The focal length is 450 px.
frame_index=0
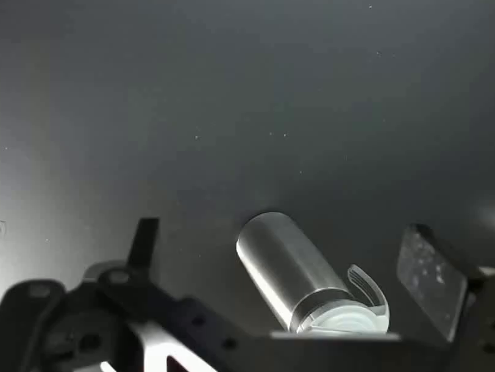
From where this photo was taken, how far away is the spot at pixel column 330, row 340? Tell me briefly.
I'd estimate 9.9 cm.
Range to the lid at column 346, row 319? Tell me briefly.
That's 43.7 cm.
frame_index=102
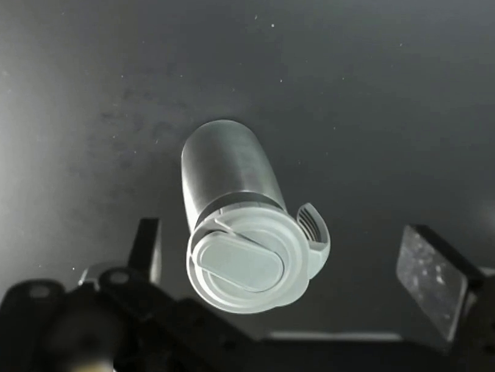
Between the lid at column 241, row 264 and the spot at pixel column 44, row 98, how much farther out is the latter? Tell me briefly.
Around 16.3 cm deeper.
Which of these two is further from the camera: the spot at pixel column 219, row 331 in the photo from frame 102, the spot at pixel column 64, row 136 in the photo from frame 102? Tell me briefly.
I'd go with the spot at pixel column 64, row 136 in the photo from frame 102.
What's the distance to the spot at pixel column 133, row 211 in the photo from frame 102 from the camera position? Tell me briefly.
Roughly 54.6 cm from the viewpoint.
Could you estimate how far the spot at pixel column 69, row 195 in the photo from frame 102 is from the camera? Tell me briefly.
Looks like 52.6 cm.
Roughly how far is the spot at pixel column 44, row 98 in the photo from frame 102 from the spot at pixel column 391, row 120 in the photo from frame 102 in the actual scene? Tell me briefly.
That's roughly 39.9 cm.
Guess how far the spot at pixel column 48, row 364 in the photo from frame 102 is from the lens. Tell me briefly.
The depth is 9.3 cm.
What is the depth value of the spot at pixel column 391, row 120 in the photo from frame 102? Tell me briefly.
Approximately 54.6 cm.
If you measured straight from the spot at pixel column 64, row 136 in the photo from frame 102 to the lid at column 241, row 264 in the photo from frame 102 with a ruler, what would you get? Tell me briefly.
Close to 29.8 cm.
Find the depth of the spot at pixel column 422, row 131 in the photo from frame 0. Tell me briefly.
About 66.9 cm from the camera.
